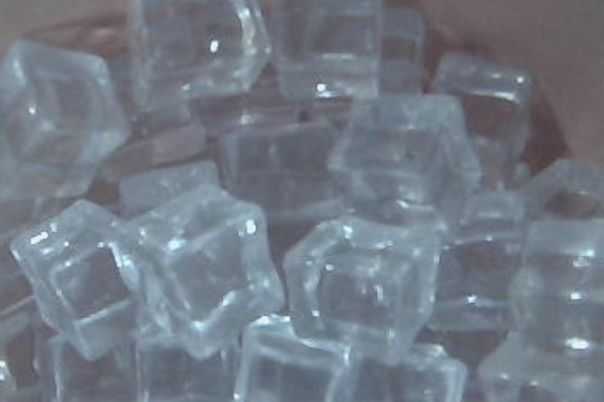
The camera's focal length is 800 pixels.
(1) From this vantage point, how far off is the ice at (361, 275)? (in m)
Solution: 0.156
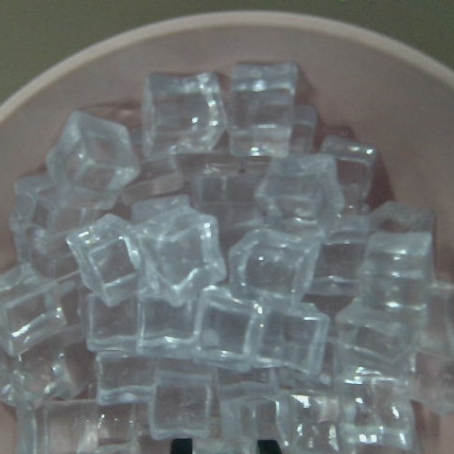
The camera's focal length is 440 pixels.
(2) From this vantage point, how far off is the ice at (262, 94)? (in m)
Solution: 0.132
